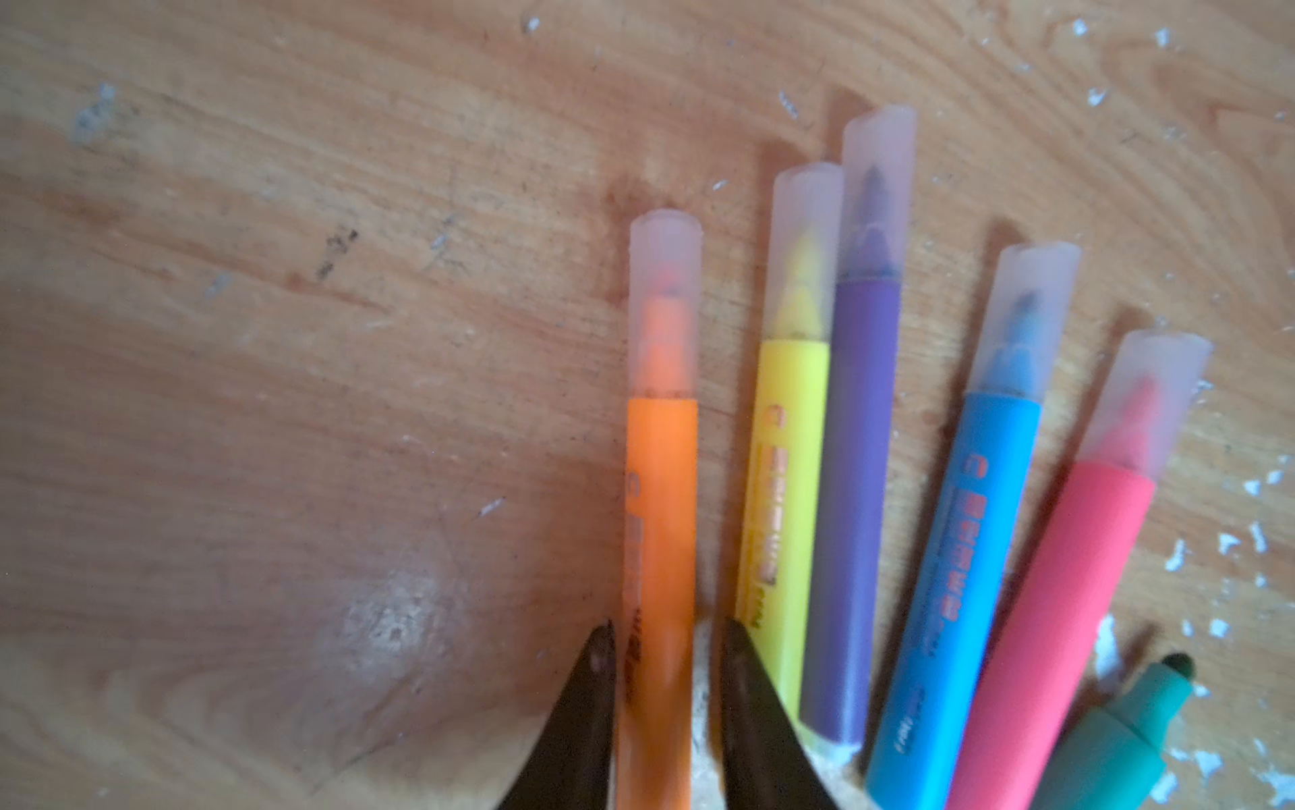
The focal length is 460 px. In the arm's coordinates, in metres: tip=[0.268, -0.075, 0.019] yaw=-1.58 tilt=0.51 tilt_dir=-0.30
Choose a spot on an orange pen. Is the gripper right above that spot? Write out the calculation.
Orange pen: pixel (654, 701)
Going straight down, the gripper lands at: (655, 652)
Error right in the picture ≈ -0.001 m
Error up in the picture ≈ -0.007 m
Picture right, in the arm's axes = (cos(yaw), sin(yaw)) = (cos(-1.58), sin(-1.58)) = (-0.009, -1.000)
Picture up, in the arm's axes = (-sin(yaw), cos(yaw)) = (1.000, -0.009)
Move = error right × picture right + error up × picture up = -0.001 × (-0.009, -1.000) + (-0.007) × (1.000, -0.009) = (-0.007, 0.001) m
Goal = tip + move = (0.268, -0.075) + (-0.007, 0.001) = (0.261, -0.074) m
Distance to move = √((-0.007)² + 0.001²) = 0.007 m
Lined up (within 0.02 m)? 0.007 < 0.02, so yes
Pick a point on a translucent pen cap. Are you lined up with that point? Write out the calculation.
Translucent pen cap: pixel (1022, 327)
Going straight down, the gripper lands at: (655, 652)
Error right in the picture ≈ 0.086 m
Error up in the picture ≈ 0.064 m
Picture right, in the arm's axes = (cos(yaw), sin(yaw)) = (cos(-1.58), sin(-1.58)) = (-0.009, -1.000)
Picture up, in the arm's axes = (-sin(yaw), cos(yaw)) = (1.000, -0.009)
Move = error right × picture right + error up × picture up = 0.086 × (-0.009, -1.000) + 0.064 × (1.000, -0.009) = (0.063, -0.087) m
Goal = tip + move = (0.268, -0.075) + (0.063, -0.087) = (0.331, -0.162) m
Distance to move = √(0.063² + (-0.087)²) = 0.107 m
Lined up (within 0.02 m)? 0.107 ≥ 0.02, so no
